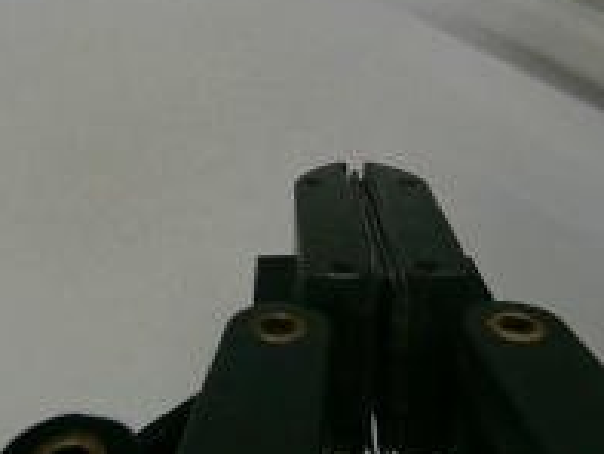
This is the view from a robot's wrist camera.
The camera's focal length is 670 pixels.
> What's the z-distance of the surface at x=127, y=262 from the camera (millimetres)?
Close to 195 mm.
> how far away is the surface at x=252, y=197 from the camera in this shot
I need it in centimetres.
About 20.0 cm.
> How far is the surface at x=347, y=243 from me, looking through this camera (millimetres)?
Approximately 86 mm.
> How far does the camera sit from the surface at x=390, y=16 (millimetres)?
About 230 mm from the camera.
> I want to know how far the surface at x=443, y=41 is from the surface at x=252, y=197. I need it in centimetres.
My estimate is 8.4 cm.
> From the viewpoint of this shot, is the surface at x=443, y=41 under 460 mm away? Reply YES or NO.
YES
